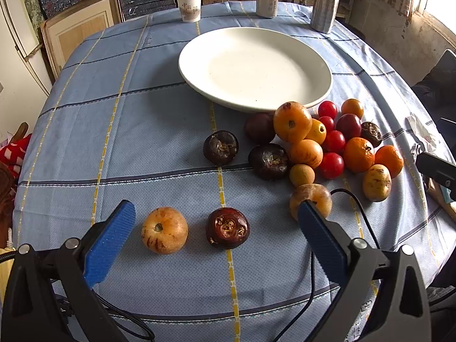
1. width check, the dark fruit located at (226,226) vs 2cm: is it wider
yes
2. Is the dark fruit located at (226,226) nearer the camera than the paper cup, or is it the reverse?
dark fruit
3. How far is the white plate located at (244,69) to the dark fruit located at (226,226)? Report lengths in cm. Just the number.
25.7
